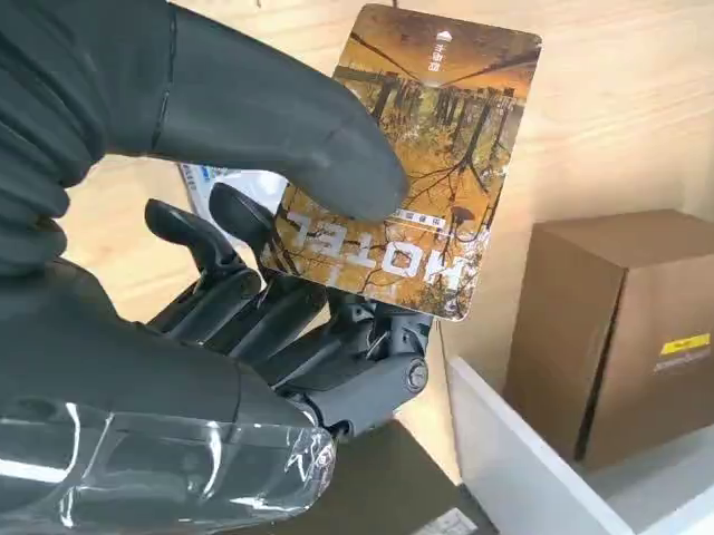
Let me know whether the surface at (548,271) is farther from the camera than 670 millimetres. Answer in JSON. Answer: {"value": false}
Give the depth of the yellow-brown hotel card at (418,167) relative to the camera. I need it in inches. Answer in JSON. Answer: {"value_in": 5.0}
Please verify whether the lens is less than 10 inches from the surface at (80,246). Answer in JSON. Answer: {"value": false}
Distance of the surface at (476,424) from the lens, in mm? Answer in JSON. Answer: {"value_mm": 492}
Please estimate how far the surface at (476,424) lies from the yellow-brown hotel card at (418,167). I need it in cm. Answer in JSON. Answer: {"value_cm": 42.6}
